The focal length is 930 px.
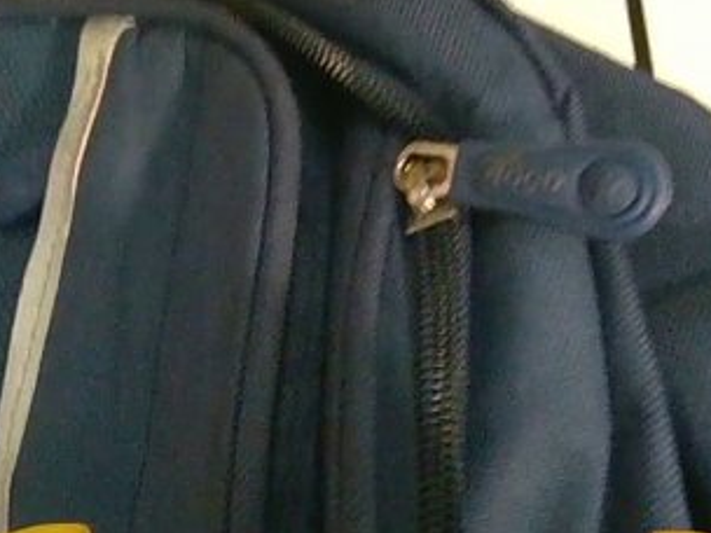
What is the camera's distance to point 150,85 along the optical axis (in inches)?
6.58

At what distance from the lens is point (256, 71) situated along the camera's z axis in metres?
0.16

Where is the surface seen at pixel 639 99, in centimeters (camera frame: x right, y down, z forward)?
(5.6, -3.3, 18.0)

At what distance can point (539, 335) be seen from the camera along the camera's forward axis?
12.9 cm

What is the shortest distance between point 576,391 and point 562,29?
122 mm

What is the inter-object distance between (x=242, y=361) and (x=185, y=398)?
0.01 m

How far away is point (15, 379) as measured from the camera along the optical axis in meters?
0.16

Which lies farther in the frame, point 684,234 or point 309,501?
point 684,234

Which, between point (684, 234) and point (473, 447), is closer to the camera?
point (473, 447)

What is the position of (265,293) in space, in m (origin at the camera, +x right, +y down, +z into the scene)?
(-0.014, 0.004, 0.139)

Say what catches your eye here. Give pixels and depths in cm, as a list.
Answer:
- backpack [195,333]: 14.5 cm

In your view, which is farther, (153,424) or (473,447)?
(153,424)

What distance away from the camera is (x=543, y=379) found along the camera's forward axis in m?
0.13

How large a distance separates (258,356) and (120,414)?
0.03m

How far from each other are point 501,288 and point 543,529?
0.109 feet

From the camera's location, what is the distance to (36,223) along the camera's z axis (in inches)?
6.72

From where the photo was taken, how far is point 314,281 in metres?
0.14

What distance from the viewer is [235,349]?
0.457ft
